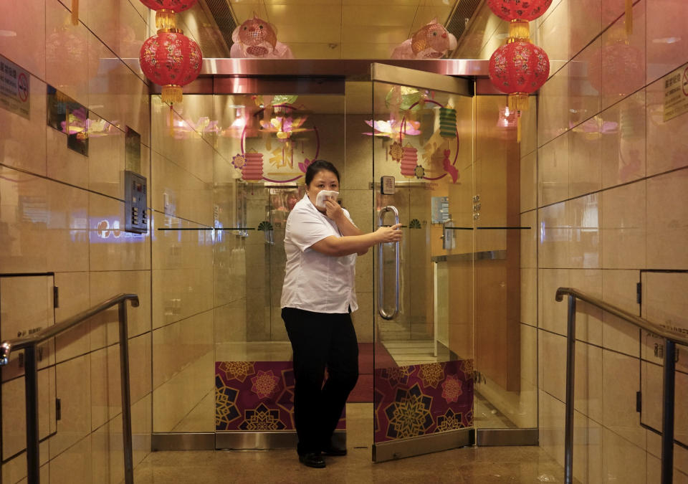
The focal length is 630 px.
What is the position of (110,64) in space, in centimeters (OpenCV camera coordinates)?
(-109, -83, 293)

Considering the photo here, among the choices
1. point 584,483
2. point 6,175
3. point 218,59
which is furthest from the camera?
point 218,59

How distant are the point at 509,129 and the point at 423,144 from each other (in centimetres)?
61

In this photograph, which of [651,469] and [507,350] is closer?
[651,469]

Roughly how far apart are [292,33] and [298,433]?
246 centimetres

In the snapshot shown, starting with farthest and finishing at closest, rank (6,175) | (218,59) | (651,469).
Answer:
(218,59) > (651,469) > (6,175)

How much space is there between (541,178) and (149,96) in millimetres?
2270

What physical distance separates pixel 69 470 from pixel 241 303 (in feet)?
4.71

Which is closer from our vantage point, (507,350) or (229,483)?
(229,483)

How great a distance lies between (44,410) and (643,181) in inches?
92.9

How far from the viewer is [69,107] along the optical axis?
2.47 metres

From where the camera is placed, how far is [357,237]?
3152mm

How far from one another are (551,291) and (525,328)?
0.38m

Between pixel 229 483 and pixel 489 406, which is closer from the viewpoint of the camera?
pixel 229 483

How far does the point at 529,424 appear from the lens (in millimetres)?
3680

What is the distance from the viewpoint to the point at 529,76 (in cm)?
312

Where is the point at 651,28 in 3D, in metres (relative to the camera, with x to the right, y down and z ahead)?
(1.12, -0.78, 2.29)

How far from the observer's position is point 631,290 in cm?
247

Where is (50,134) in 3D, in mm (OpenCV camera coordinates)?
(-1073, -393, 2293)

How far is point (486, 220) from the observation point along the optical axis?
3723 mm

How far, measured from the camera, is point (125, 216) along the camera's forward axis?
10.2ft

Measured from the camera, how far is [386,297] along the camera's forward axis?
3412 millimetres

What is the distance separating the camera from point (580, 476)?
302 cm
